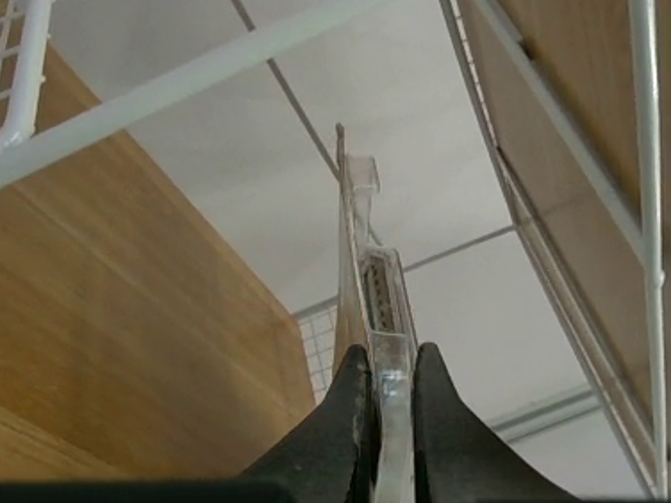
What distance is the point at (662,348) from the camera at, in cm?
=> 17.8
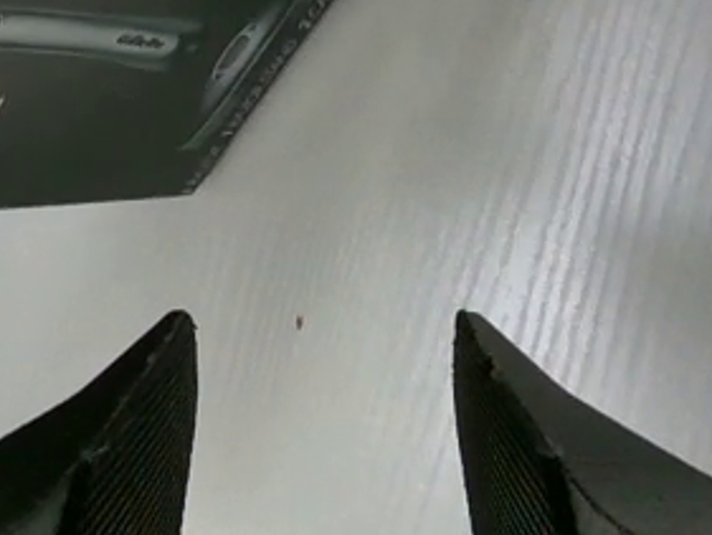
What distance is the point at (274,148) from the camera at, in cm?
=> 24.6
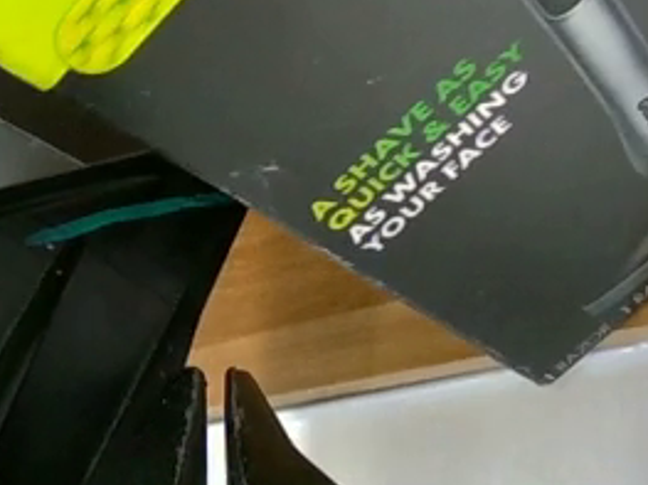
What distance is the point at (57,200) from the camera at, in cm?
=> 14.2
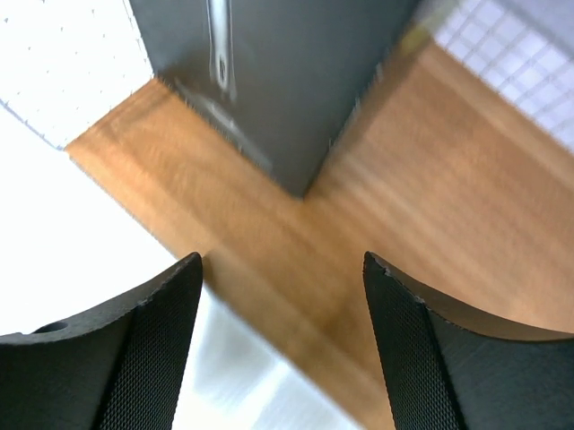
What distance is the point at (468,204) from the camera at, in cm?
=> 18.1
